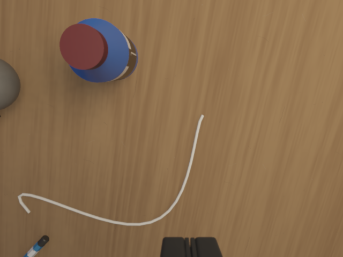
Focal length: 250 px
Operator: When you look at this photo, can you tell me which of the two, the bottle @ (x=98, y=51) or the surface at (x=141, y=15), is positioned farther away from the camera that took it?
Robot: the surface at (x=141, y=15)
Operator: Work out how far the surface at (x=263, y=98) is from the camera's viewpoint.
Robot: 29.2 cm
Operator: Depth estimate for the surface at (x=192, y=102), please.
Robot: 29.2 cm
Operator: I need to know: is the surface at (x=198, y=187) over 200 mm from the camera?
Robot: yep
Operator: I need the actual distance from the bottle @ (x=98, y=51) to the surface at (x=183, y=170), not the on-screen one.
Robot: 18.4 cm
